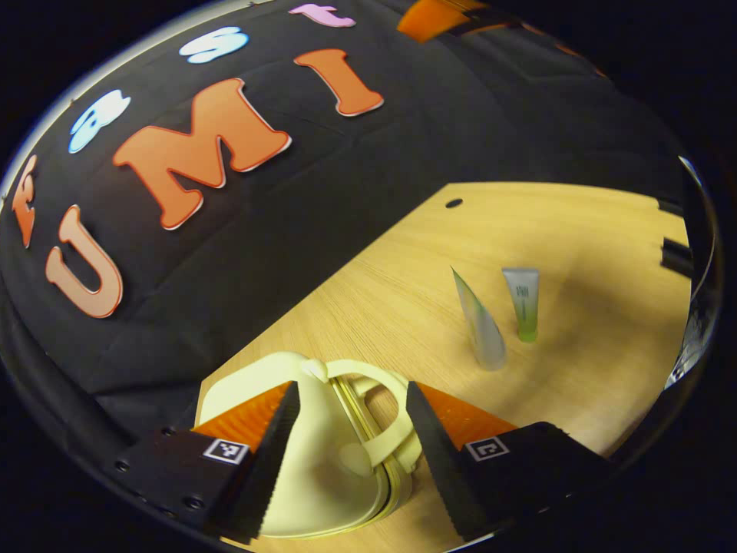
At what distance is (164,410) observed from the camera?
0.411 m

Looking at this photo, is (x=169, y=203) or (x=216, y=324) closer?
(x=169, y=203)

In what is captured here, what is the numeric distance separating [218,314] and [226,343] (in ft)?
0.318

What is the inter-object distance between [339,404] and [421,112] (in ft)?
2.514

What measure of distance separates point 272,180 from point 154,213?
0.943 ft

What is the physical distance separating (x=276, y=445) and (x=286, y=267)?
542mm

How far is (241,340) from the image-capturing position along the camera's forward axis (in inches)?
22.16

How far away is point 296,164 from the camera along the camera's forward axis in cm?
49.8

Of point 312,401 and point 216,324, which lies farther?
point 216,324

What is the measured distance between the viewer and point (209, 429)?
67 millimetres

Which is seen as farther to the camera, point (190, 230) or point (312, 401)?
point (190, 230)

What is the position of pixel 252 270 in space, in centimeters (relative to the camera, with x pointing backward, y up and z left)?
(-54.0, 1.7, 27.7)

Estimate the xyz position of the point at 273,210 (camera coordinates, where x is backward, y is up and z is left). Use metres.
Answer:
(-0.516, 0.173, 0.216)

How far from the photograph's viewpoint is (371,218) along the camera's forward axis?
647 mm

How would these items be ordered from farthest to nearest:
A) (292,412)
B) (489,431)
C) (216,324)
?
(216,324) → (292,412) → (489,431)

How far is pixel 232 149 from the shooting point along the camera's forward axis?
39.7 centimetres

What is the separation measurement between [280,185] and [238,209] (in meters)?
0.114

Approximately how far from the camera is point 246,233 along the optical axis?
503 mm

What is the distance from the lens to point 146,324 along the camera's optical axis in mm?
410

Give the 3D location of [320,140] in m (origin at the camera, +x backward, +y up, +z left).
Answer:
(-0.501, 0.372, 0.109)

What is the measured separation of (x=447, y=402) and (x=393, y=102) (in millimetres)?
754

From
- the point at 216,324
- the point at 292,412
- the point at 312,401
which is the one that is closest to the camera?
the point at 292,412

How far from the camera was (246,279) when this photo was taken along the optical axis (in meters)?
0.539
